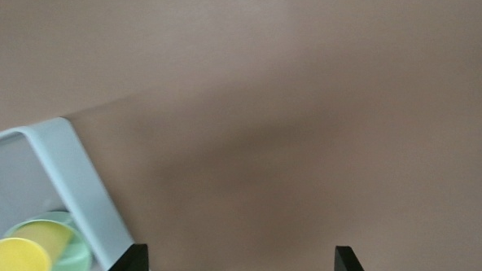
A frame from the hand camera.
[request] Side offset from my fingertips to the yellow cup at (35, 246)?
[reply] Just about 29.0 cm left.
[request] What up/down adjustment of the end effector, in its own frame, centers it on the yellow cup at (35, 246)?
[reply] Move the gripper 11.0 cm down.
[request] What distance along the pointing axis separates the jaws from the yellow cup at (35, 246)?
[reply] 23.8 cm or so.
